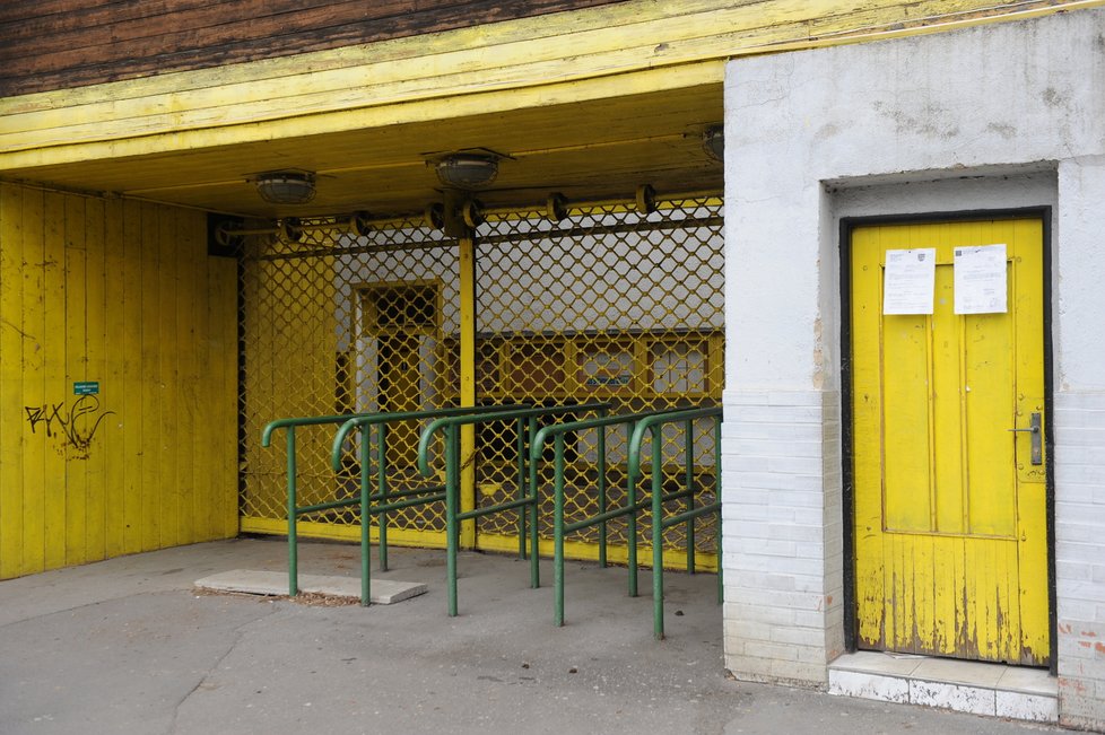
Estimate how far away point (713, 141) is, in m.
5.21
